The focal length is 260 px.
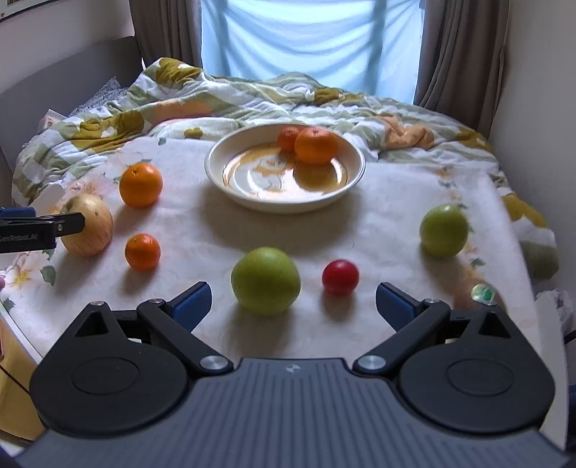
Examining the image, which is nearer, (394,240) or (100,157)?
(394,240)

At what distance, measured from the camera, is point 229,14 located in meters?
1.227

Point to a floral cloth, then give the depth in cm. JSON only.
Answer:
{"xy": [389, 201], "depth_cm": 31.4}

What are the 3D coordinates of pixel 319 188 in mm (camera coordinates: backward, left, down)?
(-319, -34, -39)

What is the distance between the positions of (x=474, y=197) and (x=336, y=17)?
1.347 meters

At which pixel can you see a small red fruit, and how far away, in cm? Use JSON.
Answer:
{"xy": [340, 276], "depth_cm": 21.1}

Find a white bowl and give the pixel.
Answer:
(345, 187)

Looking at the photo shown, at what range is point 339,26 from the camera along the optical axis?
3.830 ft

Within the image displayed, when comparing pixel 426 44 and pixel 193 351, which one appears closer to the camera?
pixel 193 351

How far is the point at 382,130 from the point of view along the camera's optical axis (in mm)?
777

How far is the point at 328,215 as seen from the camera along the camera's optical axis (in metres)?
0.294

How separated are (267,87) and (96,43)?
3.557 ft

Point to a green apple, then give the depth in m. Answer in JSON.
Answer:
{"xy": [265, 279], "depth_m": 0.184}

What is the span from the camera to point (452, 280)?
0.228 m

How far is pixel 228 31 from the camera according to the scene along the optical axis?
51.32 inches

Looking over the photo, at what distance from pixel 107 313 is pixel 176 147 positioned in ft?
1.309

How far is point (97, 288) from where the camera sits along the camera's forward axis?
213 mm

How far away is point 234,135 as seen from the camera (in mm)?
367

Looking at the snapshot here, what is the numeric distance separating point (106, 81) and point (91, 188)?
1296 millimetres

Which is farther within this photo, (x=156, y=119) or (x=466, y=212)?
(x=156, y=119)

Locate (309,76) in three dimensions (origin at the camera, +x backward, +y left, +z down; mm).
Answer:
(-1267, -94, -762)
